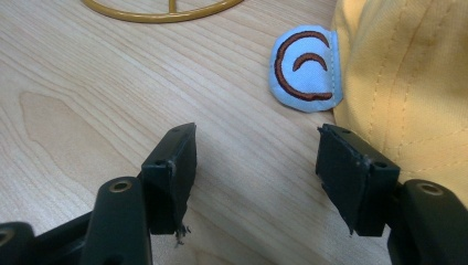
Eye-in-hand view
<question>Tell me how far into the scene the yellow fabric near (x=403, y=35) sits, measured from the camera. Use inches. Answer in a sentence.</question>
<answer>From where the picture was taken, the yellow fabric near (x=403, y=35) is about 3.2 in away.</answer>
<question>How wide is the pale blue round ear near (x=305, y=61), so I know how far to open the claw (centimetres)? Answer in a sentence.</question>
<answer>The true width of the pale blue round ear near (x=305, y=61) is 3.3 cm.</answer>
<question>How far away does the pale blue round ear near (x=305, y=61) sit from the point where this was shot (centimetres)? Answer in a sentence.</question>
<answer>The pale blue round ear near (x=305, y=61) sits 11.6 cm from the camera.</answer>
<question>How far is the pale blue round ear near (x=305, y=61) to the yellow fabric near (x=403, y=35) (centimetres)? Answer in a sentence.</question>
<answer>The actual distance between the pale blue round ear near (x=305, y=61) and the yellow fabric near (x=403, y=35) is close to 4.2 cm.</answer>
